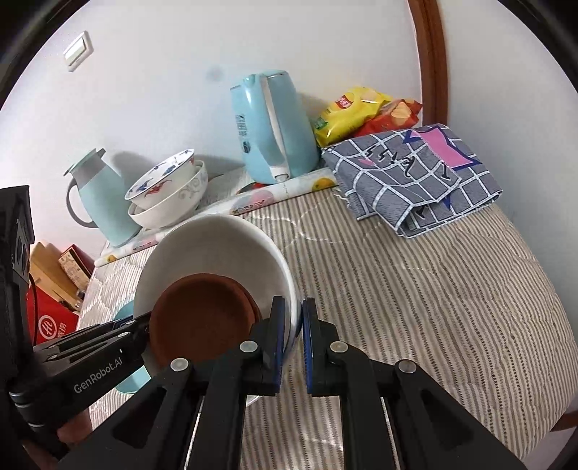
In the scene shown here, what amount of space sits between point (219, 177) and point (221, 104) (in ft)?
0.586

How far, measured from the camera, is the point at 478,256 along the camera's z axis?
0.221m

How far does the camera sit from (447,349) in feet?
0.558

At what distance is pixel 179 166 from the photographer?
0.343 meters

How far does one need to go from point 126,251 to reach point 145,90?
0.369 meters

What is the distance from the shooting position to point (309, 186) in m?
0.356

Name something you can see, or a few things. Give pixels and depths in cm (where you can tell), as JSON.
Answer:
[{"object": "white plate", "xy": [217, 246], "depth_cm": 15.1}, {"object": "blue jug", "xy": [101, 195]}, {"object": "folded checked cloth", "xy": [415, 173], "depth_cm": 29.1}]

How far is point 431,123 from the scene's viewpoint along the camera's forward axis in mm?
461

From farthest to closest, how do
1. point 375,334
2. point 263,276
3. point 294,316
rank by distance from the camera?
point 375,334
point 263,276
point 294,316

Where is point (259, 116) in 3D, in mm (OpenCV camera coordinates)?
(-46, -176, 263)

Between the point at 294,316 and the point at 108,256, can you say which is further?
the point at 108,256

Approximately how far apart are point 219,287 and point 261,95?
260mm

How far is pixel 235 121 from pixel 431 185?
0.421m

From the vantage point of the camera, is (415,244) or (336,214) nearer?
(415,244)

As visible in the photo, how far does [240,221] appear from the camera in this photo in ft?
0.426

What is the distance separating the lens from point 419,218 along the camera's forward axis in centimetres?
27.0

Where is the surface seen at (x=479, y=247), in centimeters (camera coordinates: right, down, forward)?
(25.8, 0.2, 22.8)

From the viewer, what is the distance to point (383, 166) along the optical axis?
300mm
